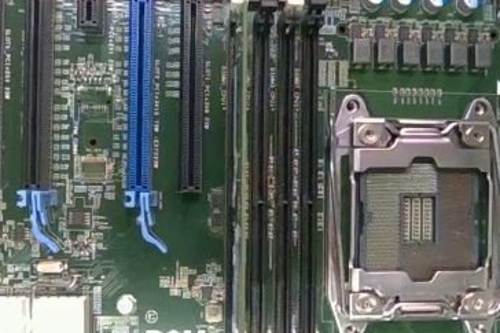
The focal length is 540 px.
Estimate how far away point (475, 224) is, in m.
0.23
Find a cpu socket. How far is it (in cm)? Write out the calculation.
Pixel: (419, 249)
Edge pixels: (419, 120), (423, 319)
Span in pixels = √((423 − 419)² + (319 − 120)²) = 199 px
True span ≈ 8.4 cm
Distance from the camera = focal length × true span / span in pixels = 540 × 8.4 / 199 = 22.8 cm
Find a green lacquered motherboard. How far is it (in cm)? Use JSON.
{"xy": [4, 315], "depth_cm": 21.3}
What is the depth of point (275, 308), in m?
0.23
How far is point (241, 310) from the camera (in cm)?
22.3
